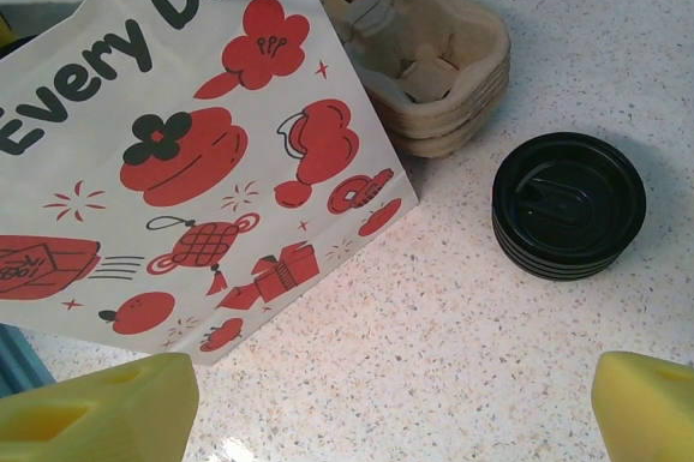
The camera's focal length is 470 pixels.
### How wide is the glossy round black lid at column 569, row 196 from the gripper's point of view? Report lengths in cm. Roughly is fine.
About 9 centimeters

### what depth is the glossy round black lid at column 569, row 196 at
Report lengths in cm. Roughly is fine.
About 30 centimeters

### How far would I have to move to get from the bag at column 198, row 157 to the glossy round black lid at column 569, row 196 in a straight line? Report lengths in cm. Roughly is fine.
About 22 centimeters

